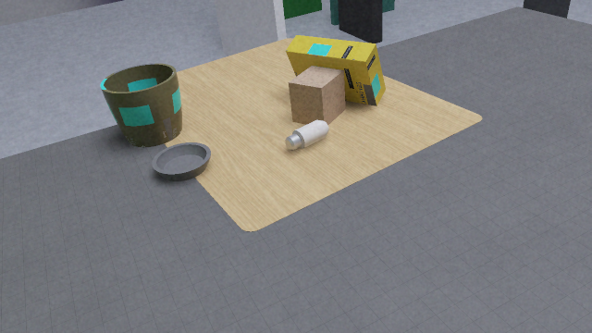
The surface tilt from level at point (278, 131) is 0 deg.
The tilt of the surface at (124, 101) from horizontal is 88 deg.
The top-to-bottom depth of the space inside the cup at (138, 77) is 7.0 cm.
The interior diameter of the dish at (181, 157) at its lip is 5.3 cm.
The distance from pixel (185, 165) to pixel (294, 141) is 12.0 cm.
